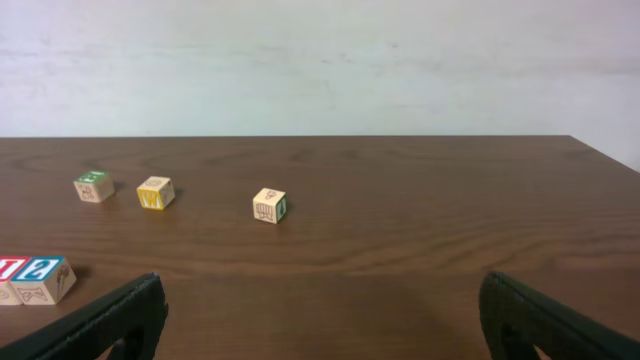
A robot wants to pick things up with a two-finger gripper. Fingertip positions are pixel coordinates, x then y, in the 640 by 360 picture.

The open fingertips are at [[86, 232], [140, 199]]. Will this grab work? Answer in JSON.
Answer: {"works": false, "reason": "finger_hits_object"}

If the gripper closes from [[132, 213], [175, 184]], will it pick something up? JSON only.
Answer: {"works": true}

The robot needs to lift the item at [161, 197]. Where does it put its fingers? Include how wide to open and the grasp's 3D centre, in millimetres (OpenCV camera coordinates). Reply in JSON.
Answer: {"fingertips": [[126, 213], [187, 185]], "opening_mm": 83, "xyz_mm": [-204, 25, 415]}

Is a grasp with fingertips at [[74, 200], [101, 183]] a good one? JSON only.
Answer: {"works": true}

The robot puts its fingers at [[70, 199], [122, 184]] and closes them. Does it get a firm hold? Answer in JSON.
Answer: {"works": true}

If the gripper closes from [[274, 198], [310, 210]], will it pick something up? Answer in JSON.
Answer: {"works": false, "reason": "slips"}

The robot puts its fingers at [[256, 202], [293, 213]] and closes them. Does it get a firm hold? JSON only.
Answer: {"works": true}

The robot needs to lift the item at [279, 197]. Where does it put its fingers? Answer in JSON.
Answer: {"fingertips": [[248, 200], [294, 223]]}

